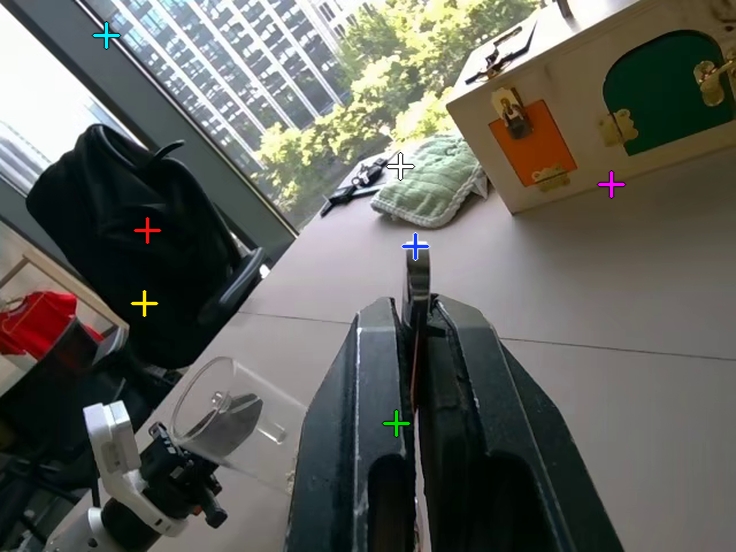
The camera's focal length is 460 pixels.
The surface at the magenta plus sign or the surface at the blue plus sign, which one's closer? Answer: Closer: the surface at the blue plus sign
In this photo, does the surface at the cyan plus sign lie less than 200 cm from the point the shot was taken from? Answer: Yep.
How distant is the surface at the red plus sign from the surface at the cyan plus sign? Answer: roughly 42.9 cm
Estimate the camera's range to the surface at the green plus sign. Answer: About 6.1 cm.
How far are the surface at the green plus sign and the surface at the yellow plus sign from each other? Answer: They're about 90.8 cm apart.
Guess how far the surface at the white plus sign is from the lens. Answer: The camera is 62.9 cm from the surface at the white plus sign.
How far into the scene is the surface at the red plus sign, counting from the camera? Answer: It's 83.8 cm away.
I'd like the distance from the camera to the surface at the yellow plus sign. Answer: The camera is 86.7 cm from the surface at the yellow plus sign.
